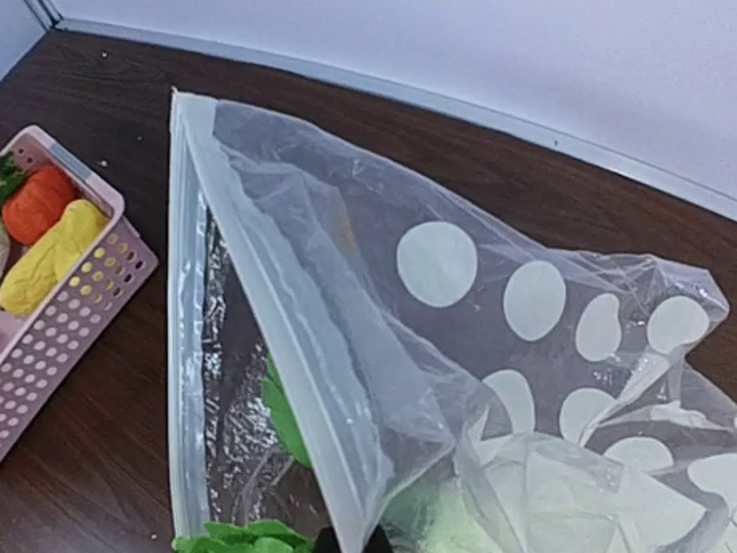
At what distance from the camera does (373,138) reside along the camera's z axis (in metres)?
0.476

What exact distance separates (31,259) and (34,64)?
436 mm

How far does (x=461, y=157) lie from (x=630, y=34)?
0.177 m

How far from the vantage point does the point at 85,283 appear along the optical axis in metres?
0.375

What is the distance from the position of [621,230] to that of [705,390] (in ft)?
0.466

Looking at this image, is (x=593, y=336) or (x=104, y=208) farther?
(x=104, y=208)

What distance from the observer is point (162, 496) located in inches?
14.15

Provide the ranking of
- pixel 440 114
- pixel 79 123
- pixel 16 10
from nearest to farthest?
pixel 440 114 < pixel 79 123 < pixel 16 10

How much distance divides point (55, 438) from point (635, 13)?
558 mm

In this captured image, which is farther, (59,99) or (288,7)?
(59,99)

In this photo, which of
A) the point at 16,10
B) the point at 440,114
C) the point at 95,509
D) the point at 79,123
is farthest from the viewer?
the point at 16,10

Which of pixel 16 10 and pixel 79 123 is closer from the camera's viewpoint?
pixel 79 123

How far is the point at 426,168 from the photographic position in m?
0.452

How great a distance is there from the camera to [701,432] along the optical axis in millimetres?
294

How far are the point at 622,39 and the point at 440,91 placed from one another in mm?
191

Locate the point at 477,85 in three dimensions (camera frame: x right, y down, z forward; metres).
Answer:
(0.099, -0.171, 0.461)

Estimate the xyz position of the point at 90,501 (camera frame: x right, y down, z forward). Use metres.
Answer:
(-0.217, 0.178, 0.363)

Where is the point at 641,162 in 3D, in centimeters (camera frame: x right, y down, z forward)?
(23.7, -9.7, 42.3)

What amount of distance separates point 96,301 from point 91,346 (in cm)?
5.5

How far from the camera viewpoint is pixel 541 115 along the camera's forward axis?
17.75 inches

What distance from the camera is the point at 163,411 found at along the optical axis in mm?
389

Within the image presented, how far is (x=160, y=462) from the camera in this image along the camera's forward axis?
371 millimetres

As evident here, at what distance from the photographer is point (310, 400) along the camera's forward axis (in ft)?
0.295
